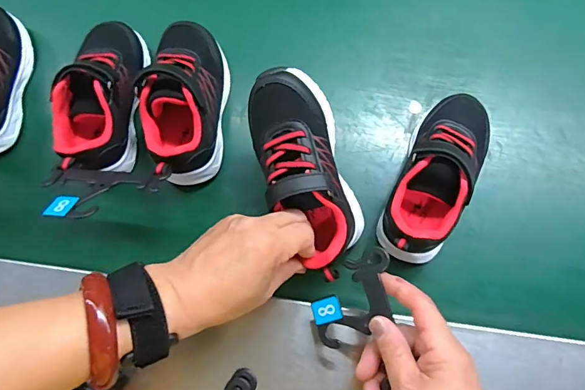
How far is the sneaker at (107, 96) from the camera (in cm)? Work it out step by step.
Edges: (111, 21), (89, 170)
Physical size parallel to the image plane ≈ 14.7 cm
Apparent size = √((111 - 89)² + (170 - 21)²) = 151 px
Focal length ≈ 420 px
Depth = focal length · physical size / apparent size = 420 · 14.7 / 151 = 40.9 cm
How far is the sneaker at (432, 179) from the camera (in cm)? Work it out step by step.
Edges: (473, 97), (402, 261)
Physical size parallel to the image plane ≈ 16.4 cm
Apparent size = √((473 - 402)² + (261 - 97)²) = 179 px
Depth = focal length · physical size / apparent size = 420 · 16.4 / 179 = 38.5 cm
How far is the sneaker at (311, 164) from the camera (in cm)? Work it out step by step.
Edges: (269, 69), (334, 279)
Physical size parallel to the image plane ≈ 18.3 cm
Apparent size = √((334 - 269)² + (279 - 69)²) = 220 px
Depth = focal length · physical size / apparent size = 420 · 18.3 / 220 = 34.9 cm
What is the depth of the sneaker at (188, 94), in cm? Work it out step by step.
Edges: (183, 21), (183, 186)
Physical size parallel to the image plane ≈ 16.0 cm
Apparent size = 186 - 21 = 165 px
Depth = focal length · physical size / apparent size = 420 · 16.0 / 165 = 40.7 cm
